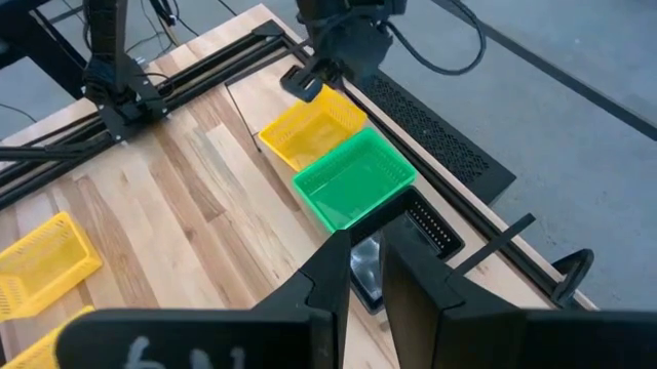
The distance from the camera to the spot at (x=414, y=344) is 7.6 centimetres.
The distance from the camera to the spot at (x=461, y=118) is 167.7 centimetres.
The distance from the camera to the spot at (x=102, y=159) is 69.1 centimetres.
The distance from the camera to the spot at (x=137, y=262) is 58.1 centimetres.
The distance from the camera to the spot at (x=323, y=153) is 59.1 centimetres.
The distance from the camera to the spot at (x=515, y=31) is 192.9 centimetres.
